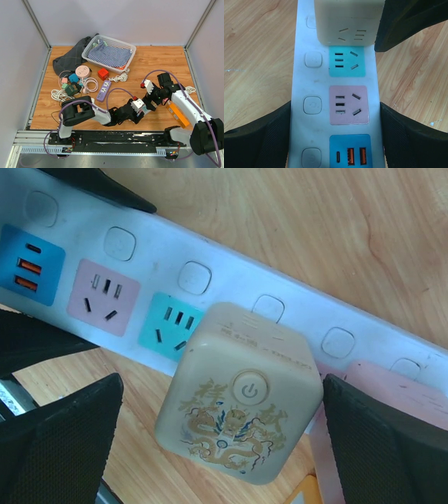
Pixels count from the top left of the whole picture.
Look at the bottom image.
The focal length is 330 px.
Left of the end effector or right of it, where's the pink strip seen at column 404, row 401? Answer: Right
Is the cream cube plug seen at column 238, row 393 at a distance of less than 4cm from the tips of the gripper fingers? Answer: Yes
